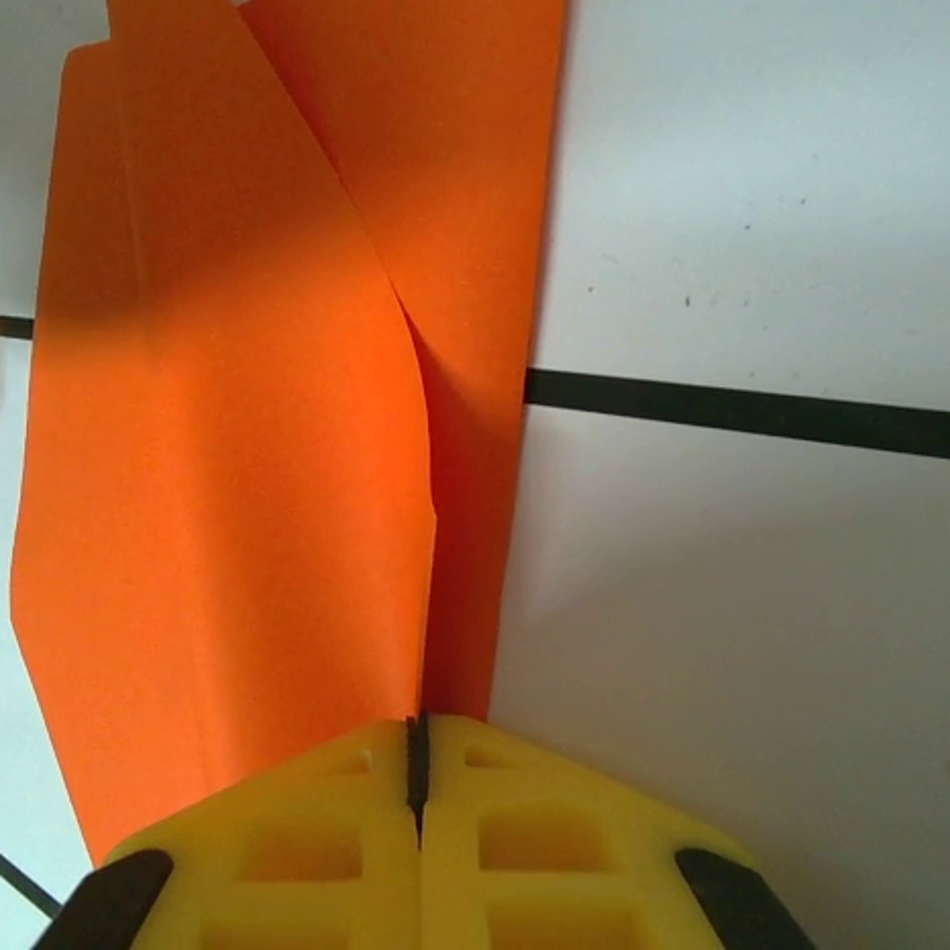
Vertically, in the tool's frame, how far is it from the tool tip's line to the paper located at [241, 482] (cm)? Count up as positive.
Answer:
2.3
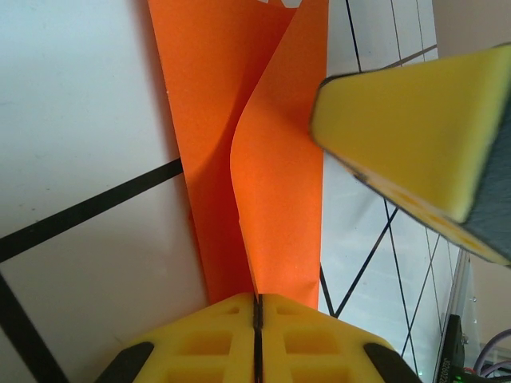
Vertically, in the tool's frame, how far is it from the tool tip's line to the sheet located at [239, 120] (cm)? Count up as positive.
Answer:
4.9
